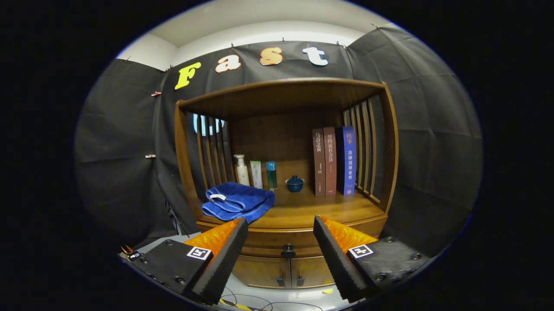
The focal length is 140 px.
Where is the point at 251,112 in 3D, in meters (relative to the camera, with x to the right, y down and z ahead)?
(-0.115, -0.221, 0.524)

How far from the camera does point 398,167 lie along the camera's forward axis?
65.5 centimetres

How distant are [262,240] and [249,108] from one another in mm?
464

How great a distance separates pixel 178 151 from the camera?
30.1cm

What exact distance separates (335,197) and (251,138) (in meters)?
0.459

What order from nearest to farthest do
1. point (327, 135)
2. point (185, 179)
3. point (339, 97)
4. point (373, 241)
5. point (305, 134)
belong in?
point (373, 241)
point (185, 179)
point (339, 97)
point (327, 135)
point (305, 134)

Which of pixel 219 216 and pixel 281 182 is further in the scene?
pixel 281 182

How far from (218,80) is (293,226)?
51.00 inches

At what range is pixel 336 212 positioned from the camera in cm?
34.8

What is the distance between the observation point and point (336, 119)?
1.916 feet

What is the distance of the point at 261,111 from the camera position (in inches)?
20.25

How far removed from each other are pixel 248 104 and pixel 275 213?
1.265 feet

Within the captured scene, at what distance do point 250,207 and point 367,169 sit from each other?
388 mm

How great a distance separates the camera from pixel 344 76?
0.946 m

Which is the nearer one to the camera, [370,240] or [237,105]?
[370,240]

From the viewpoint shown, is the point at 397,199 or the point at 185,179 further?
the point at 397,199

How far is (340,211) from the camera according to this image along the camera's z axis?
13.72 inches

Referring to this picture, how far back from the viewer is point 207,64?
2.997 ft

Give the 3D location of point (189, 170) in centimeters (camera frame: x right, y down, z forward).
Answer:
(-25.2, 2.9, 33.5)

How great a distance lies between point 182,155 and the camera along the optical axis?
0.312 meters

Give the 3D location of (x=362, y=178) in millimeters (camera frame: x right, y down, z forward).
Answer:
(306, 72, 462)

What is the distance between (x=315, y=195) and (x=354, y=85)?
1.367 feet

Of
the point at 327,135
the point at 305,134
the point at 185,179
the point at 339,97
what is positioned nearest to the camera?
the point at 185,179
